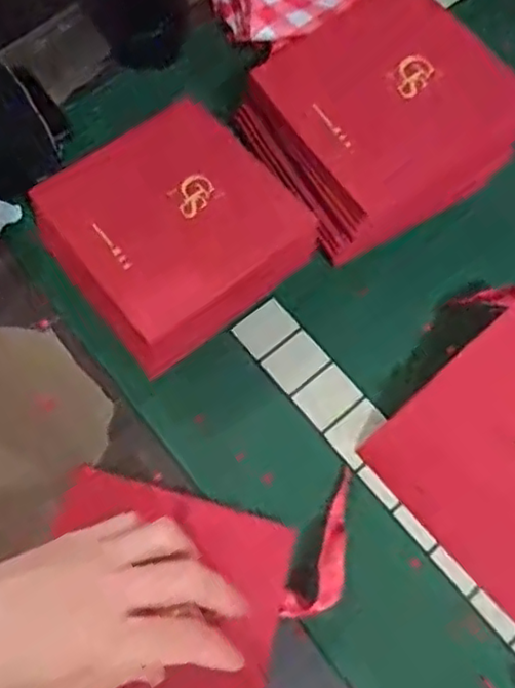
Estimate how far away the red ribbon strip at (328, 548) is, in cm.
37.8
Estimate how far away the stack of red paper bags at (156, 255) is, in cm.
44.8
